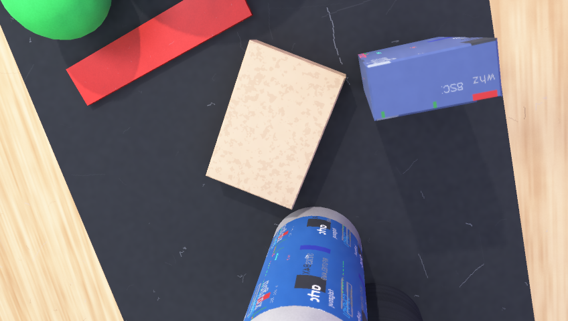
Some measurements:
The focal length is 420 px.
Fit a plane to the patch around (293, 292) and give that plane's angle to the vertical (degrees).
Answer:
0
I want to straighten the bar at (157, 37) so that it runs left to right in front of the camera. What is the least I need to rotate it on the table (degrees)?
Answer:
27
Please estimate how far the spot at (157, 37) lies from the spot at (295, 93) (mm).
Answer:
93
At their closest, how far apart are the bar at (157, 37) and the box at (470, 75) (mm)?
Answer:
66
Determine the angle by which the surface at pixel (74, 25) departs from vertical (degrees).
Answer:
25
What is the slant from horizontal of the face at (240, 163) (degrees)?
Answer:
0
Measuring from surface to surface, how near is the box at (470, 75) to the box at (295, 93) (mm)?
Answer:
9
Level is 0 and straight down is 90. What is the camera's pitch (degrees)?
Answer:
72
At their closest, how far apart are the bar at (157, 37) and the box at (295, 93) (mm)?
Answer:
13
